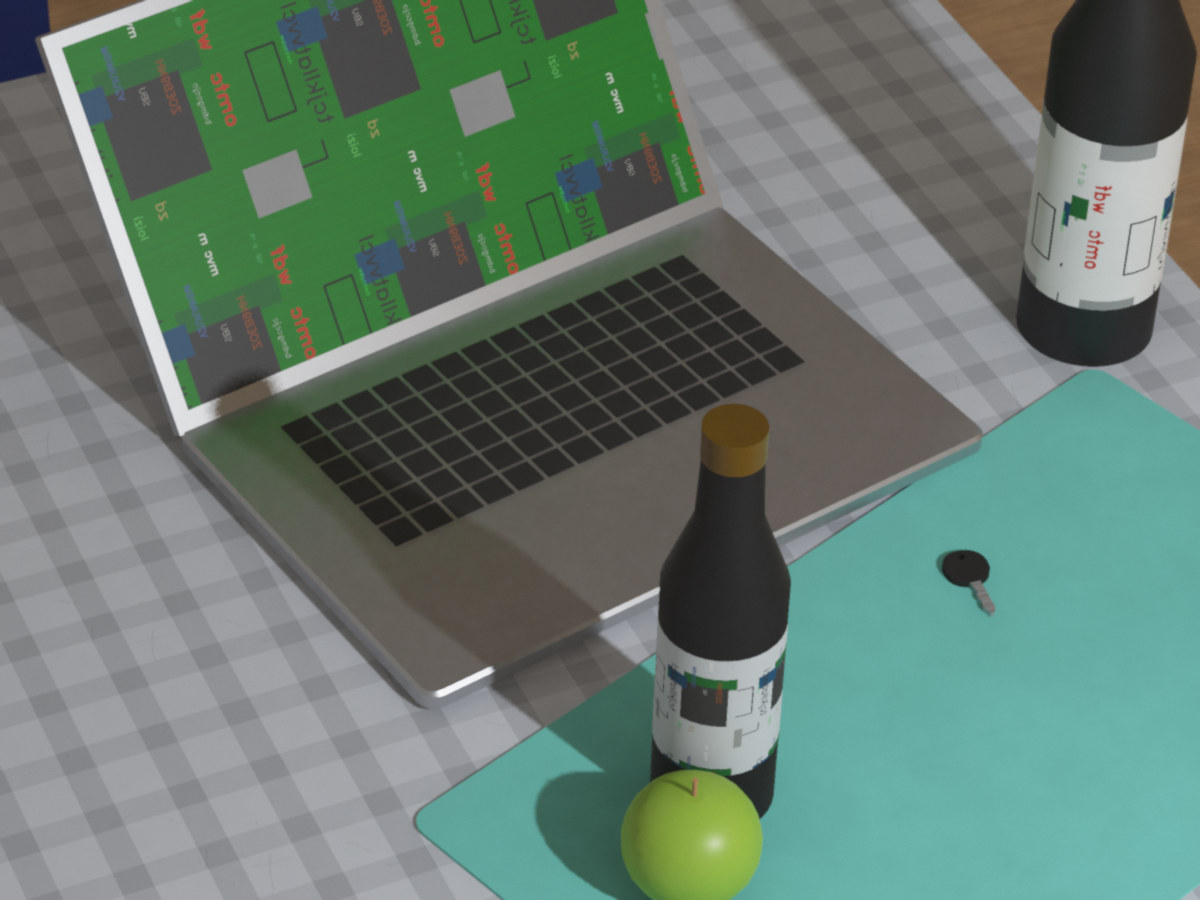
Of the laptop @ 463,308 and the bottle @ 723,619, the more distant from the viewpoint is the laptop.
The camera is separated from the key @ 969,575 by 6 feet.
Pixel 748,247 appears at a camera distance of 7 feet.
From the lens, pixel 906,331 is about 7 feet away.
